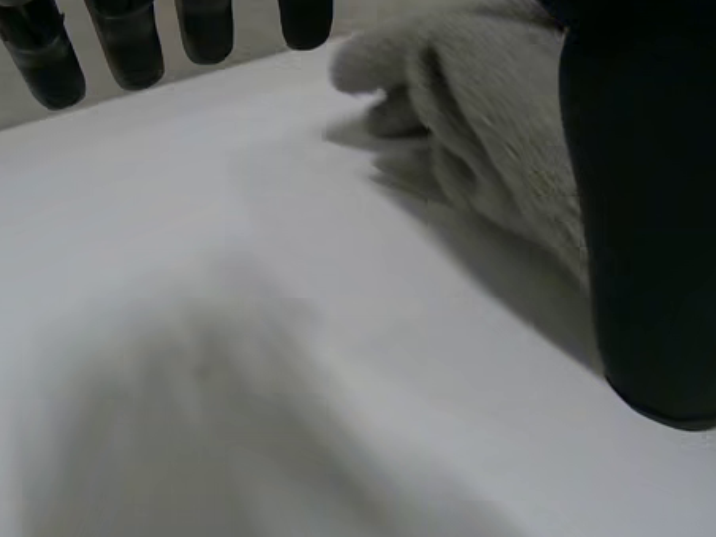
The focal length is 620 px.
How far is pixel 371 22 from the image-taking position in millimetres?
778

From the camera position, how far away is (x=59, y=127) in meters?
0.583

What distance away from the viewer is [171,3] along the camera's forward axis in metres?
0.644

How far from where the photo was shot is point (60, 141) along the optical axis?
0.539 m
